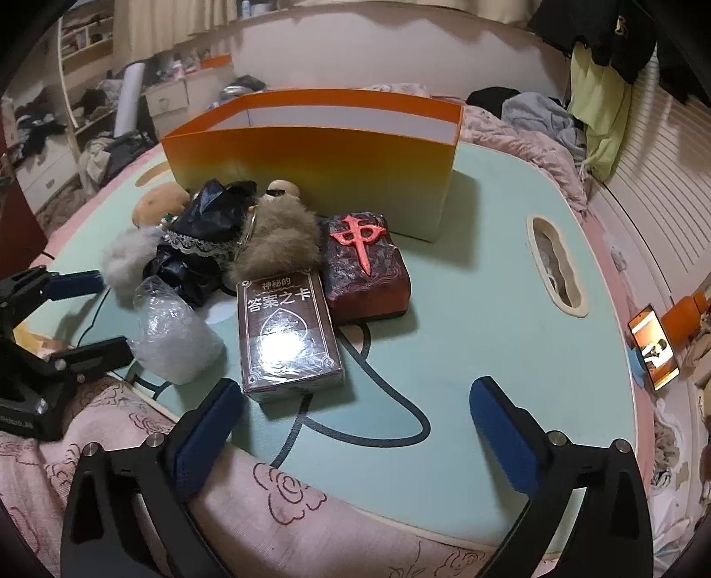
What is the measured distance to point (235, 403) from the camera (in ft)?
0.327

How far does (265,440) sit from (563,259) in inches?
9.28

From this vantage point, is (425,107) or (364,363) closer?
(364,363)

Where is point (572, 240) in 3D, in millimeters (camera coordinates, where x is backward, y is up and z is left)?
(-181, 55, -192)

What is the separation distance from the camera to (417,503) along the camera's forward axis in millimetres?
86

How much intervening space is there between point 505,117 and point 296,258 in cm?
125.9

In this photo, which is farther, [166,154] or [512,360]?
[166,154]

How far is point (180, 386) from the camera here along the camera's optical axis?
0.372ft

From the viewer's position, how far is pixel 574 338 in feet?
0.420

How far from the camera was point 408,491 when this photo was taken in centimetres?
8.9

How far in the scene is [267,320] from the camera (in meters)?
0.113

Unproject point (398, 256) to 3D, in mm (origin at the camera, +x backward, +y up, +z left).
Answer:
(-129, 22, -20)

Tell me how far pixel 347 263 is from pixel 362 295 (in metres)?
0.017

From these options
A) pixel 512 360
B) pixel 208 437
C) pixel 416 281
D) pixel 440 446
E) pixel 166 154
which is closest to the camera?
pixel 208 437

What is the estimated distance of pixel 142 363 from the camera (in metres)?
0.092

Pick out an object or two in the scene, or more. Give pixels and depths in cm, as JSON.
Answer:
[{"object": "tall orange cardboard box", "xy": [311, 165], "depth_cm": 15.1}]

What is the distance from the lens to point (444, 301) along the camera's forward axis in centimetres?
14.4

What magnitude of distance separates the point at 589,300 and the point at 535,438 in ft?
0.485
